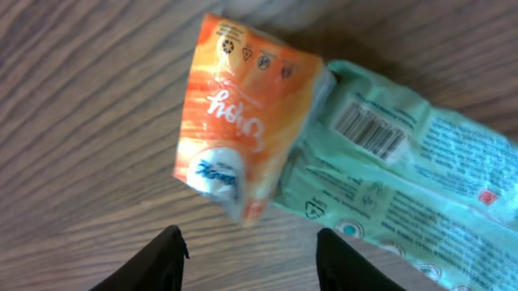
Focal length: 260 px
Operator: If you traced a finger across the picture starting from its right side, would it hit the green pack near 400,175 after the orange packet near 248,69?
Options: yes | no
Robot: no
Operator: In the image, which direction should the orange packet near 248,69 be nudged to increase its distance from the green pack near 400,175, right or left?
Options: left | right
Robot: left
